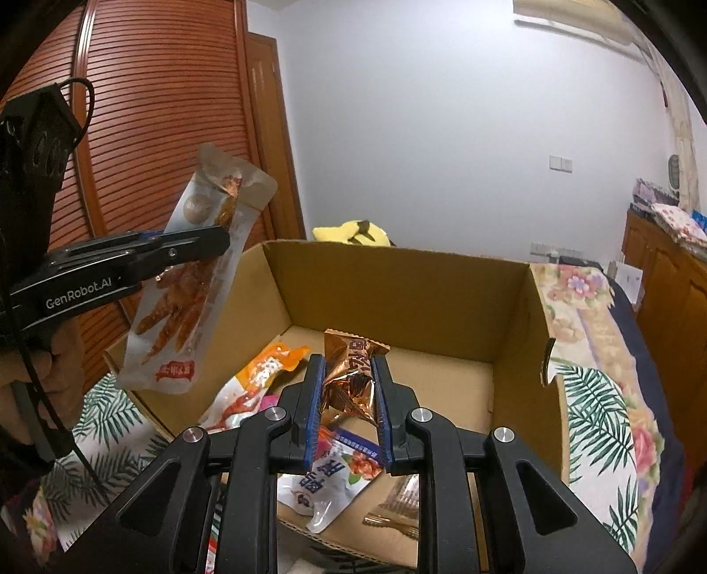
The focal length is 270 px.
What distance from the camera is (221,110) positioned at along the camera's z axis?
2.582 feet

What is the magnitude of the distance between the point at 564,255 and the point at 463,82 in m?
1.367

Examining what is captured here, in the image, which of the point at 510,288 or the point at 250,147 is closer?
the point at 510,288

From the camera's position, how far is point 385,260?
10.56 inches

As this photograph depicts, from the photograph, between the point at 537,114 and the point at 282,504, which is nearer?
the point at 282,504

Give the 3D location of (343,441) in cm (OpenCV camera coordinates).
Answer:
(-0.3, 12.7, 20.8)

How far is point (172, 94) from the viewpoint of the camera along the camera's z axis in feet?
1.902

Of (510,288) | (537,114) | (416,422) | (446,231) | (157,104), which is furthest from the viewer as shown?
(446,231)

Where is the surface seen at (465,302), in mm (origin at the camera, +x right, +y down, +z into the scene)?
(117, 9, 249)

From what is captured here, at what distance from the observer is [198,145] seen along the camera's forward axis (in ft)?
2.453

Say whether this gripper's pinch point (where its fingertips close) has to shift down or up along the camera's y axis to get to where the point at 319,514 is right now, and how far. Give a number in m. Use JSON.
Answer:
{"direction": "down", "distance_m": 0.129}

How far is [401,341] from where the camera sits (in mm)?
308

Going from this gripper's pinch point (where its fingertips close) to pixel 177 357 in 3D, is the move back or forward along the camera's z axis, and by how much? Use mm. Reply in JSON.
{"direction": "forward", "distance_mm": 38}

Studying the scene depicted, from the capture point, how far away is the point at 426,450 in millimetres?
63

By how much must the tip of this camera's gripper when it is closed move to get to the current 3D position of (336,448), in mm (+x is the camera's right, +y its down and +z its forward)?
(-10, 94, 72)

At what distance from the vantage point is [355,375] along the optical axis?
0.103m

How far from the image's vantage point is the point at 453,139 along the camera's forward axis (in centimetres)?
146.2

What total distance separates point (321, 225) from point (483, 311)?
213.6 cm

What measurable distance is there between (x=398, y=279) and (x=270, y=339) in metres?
0.185

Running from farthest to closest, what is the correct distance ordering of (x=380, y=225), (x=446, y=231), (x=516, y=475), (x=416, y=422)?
1. (x=380, y=225)
2. (x=446, y=231)
3. (x=416, y=422)
4. (x=516, y=475)

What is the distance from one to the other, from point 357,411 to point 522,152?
1.878m

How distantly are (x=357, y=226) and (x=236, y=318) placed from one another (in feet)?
2.511

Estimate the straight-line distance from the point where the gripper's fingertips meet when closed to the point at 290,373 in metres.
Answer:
0.184

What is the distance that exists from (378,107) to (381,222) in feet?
2.854

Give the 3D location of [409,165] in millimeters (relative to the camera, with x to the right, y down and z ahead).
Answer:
(435, -877, 1692)

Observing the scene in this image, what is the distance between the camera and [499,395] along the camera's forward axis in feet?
0.683

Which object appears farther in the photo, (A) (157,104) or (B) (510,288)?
(A) (157,104)
